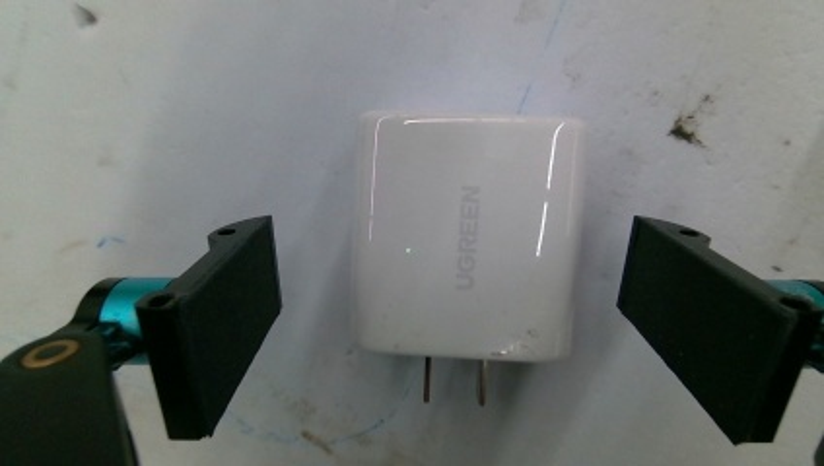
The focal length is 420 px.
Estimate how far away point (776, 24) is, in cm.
10.2
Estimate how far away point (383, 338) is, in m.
0.09
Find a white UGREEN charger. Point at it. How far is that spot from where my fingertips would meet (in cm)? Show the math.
Where the fingertips would meet: pixel (448, 261), depth ≈ 11.4 cm
White UGREEN charger: pixel (467, 235), depth ≈ 8.4 cm
Ahead = object depth − fingertip depth = 8.4 − 11.4 = -3.0 cm
Right of the fingertips ≈ 0.1 cm
Down from the fingertips ≈ -0.7 cm
Distance = √(ahead² + right² + down²) = √((-3.0)² + 0.1² + (-0.7)²) = 3.1 cm
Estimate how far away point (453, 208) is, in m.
0.08
